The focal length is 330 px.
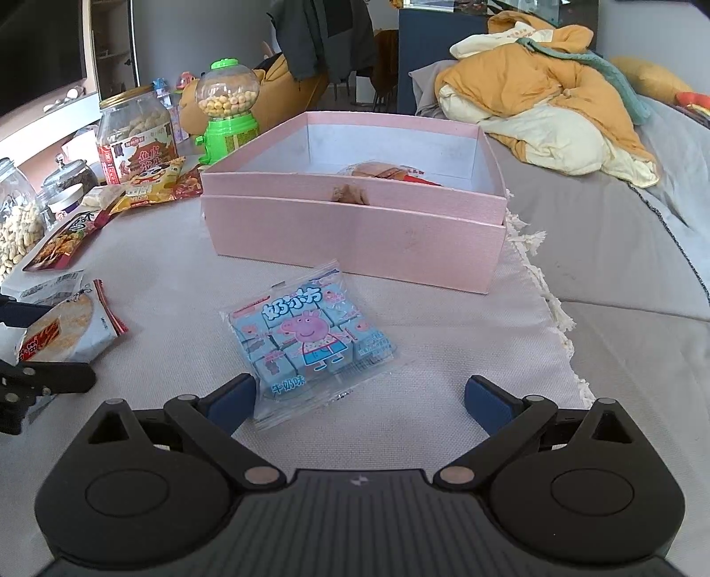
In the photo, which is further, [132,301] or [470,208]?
[132,301]

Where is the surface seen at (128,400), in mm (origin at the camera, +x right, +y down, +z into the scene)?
(-125, 54, 142)

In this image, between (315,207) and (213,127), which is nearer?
(315,207)

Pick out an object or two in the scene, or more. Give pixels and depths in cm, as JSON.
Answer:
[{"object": "blue Peppa Pig candy packet", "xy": [309, 342], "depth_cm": 15.7}, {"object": "open pink box", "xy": [355, 218], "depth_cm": 18.8}, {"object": "orange quilt", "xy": [546, 84], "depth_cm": 66.0}]

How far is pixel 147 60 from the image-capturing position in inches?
73.43

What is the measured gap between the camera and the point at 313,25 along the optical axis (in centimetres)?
98.1

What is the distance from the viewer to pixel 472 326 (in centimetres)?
18.3

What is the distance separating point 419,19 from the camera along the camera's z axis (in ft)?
3.386

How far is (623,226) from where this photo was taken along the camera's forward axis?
0.442 m

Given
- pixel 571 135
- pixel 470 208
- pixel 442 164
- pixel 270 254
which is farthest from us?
pixel 571 135

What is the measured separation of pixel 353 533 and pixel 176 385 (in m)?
0.147

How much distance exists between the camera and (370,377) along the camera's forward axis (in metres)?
0.159

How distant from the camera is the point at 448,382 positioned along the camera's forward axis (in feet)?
0.513

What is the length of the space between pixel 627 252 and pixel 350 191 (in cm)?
48.3

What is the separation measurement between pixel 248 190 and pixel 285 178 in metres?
0.028

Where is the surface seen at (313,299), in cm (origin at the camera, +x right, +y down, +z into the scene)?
(-2.5, -0.1, 17.8)

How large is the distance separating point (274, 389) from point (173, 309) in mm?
105

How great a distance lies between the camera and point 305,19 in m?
0.952
